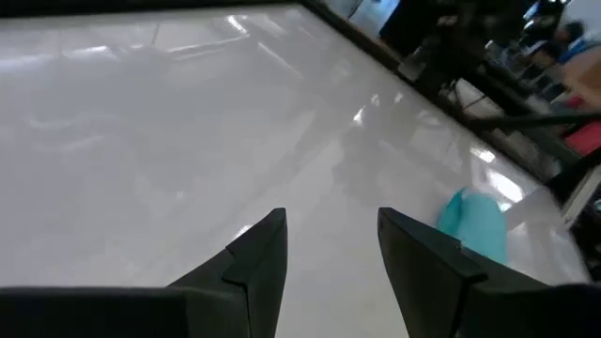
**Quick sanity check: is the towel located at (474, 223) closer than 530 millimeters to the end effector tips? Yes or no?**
Yes.

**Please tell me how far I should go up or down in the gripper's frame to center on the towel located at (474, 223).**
115 millimeters down.

